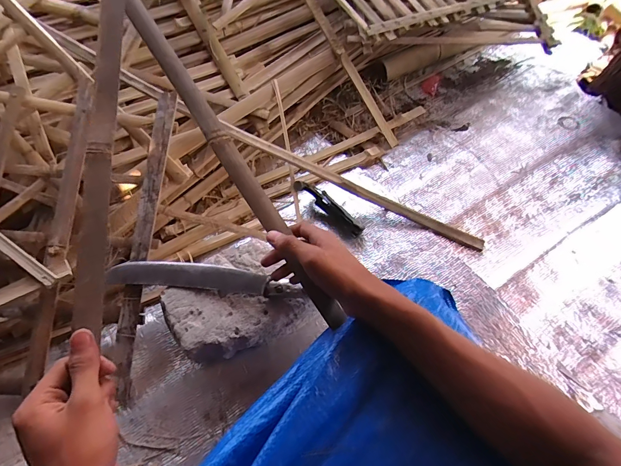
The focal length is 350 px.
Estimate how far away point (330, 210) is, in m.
0.667
